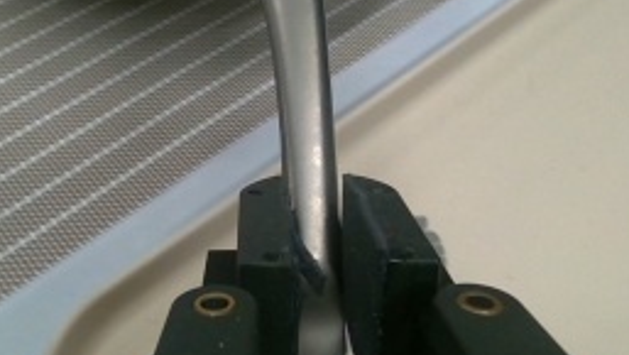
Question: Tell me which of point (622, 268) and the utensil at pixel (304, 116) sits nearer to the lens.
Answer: In this photo, of point (622, 268) and the utensil at pixel (304, 116), the one closer to the camera is the utensil at pixel (304, 116).

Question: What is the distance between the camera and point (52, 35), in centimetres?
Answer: From where the picture was taken, point (52, 35) is about 20.5 centimetres away.

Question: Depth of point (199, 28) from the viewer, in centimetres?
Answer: Looking through the camera, point (199, 28) is about 21.8 centimetres away.

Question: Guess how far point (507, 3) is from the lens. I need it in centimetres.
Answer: From where the picture was taken, point (507, 3) is about 23.2 centimetres away.

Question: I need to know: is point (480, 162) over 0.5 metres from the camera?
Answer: nope

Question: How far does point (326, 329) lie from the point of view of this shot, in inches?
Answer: Point (326, 329) lies at roughly 3.6 inches from the camera.

